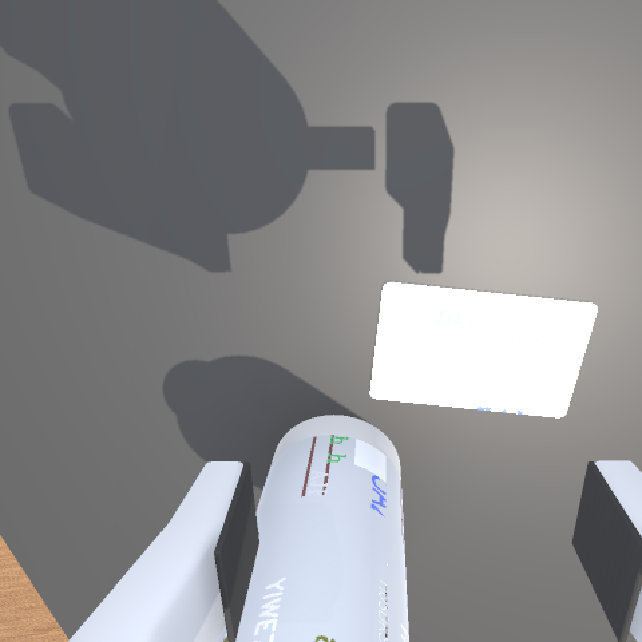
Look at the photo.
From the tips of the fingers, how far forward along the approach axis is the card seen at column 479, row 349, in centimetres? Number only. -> 10.7
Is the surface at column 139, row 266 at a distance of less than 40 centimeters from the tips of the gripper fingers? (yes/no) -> Yes.
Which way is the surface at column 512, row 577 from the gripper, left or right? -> right
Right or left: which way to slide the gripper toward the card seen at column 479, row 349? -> right
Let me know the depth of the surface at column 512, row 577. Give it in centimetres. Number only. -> 26.2
